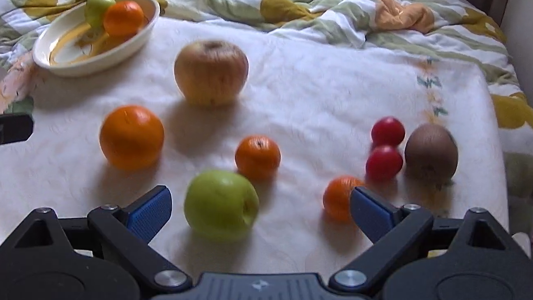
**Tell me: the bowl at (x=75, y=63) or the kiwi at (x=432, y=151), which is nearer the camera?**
The kiwi.

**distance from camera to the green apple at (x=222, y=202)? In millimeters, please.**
187 millimeters.

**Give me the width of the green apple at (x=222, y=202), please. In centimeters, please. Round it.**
5 centimeters.

